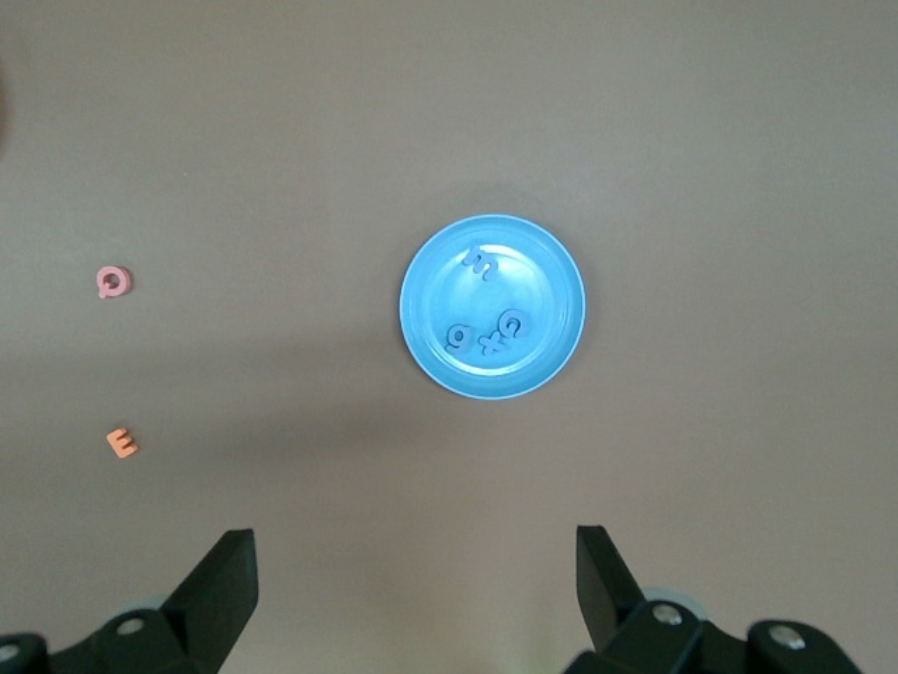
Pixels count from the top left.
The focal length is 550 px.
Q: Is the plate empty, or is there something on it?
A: It isn't empty; it has a few small blue letters on it.
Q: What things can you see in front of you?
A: A blue plate, several small letters, and gripper fingers
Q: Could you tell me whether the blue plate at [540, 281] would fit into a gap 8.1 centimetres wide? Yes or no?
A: no
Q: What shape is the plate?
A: The plate is round.
